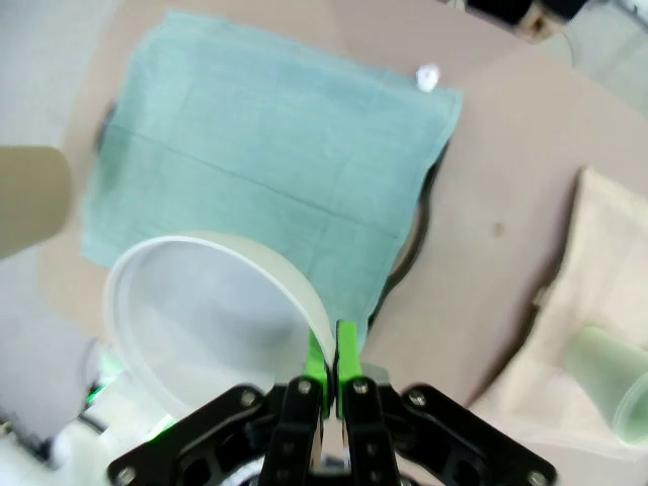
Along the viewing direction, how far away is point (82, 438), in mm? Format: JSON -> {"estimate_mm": 417}
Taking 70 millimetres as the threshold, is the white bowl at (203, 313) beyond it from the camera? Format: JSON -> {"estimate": true}
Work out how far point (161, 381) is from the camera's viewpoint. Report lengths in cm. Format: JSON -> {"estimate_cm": 17.2}
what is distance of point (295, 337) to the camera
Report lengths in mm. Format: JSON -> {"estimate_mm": 166}
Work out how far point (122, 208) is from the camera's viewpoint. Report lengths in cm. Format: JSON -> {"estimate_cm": 42.8}
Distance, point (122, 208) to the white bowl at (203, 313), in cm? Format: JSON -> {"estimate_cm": 34.2}
